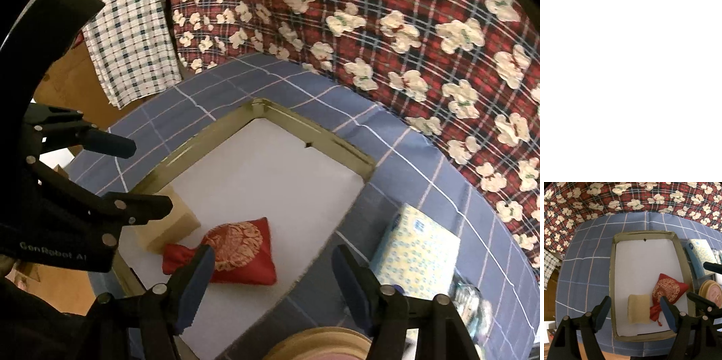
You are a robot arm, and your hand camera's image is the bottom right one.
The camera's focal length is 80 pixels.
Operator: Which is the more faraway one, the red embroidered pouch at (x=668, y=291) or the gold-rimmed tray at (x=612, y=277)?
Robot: the gold-rimmed tray
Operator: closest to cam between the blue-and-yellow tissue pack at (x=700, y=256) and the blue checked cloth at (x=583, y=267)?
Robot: the blue-and-yellow tissue pack
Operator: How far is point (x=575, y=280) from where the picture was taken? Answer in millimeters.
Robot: roughly 245 mm
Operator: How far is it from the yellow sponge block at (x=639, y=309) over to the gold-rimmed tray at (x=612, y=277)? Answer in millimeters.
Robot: roughly 105 mm
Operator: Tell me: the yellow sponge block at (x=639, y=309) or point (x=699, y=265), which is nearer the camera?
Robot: the yellow sponge block at (x=639, y=309)
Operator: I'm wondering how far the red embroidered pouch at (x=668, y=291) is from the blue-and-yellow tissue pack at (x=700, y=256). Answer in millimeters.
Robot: roughly 158 mm
